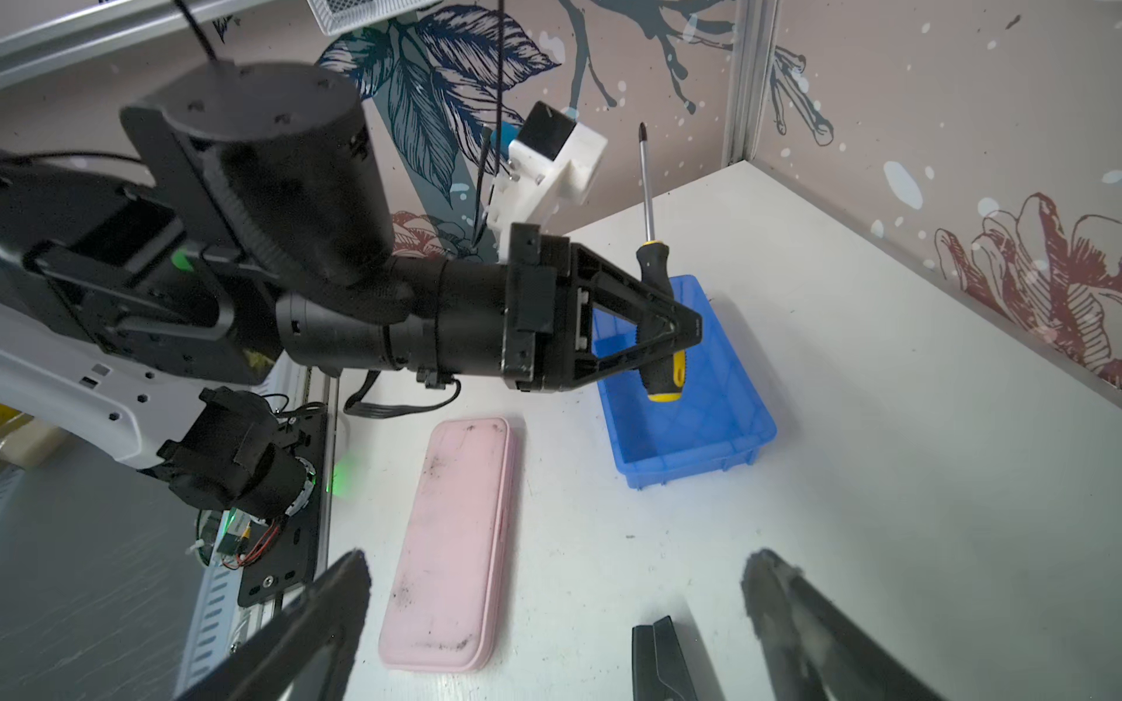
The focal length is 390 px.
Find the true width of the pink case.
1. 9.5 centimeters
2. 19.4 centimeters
1
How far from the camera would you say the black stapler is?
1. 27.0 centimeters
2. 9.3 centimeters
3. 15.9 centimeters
1
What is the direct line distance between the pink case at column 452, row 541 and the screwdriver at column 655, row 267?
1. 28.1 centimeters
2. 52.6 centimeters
1
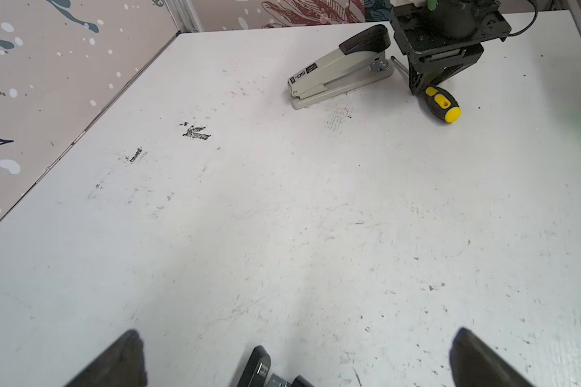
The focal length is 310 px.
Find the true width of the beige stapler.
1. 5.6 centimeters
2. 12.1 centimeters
1
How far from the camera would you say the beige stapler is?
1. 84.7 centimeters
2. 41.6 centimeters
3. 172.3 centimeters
2
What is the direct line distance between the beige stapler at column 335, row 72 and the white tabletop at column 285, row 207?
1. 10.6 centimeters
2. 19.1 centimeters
2
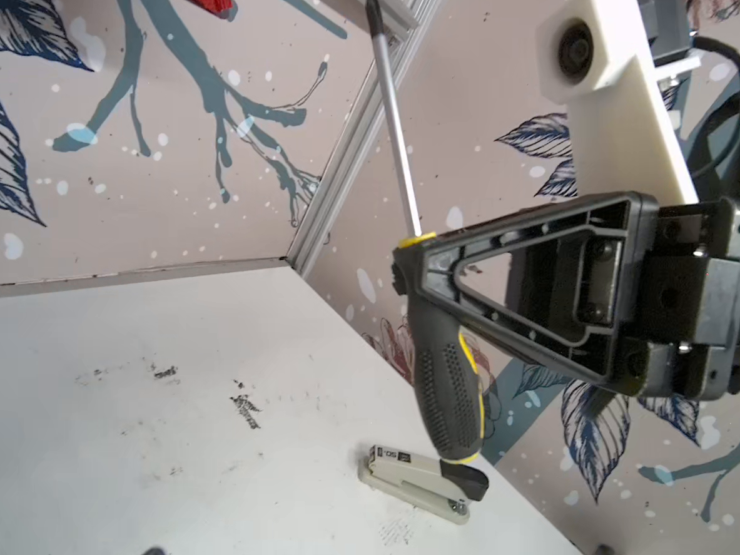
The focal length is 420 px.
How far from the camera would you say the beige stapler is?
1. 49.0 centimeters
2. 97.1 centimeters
1
